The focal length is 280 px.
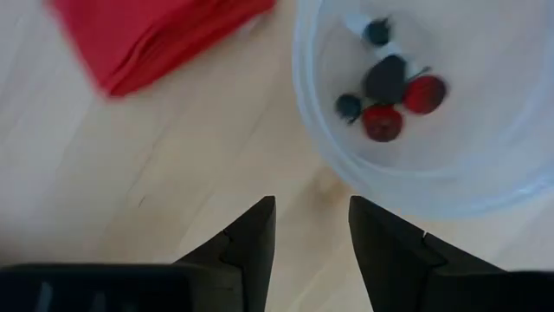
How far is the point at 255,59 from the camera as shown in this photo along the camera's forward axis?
6.52 inches

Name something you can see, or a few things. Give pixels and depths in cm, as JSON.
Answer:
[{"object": "tupperware", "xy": [450, 177], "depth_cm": 18.6}]

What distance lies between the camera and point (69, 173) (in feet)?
0.592

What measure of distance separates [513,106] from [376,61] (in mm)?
94

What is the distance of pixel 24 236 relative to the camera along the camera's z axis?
7.51 inches

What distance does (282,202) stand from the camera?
188 mm

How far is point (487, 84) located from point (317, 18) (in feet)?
0.370

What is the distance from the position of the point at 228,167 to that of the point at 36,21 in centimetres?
13.6

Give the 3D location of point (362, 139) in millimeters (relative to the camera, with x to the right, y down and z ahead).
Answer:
(53, -13, 178)

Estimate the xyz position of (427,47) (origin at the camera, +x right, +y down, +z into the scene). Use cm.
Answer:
(8.8, -6.6, 16.5)

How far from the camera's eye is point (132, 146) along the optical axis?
0.177 m

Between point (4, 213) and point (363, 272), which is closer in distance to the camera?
point (363, 272)

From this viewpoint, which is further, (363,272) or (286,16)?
(286,16)

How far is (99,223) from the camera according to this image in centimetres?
18.9

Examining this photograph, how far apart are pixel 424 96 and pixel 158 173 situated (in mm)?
169

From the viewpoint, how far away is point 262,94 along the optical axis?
6.71 inches

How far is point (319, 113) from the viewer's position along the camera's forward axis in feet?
0.570

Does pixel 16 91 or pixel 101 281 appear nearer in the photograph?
pixel 101 281
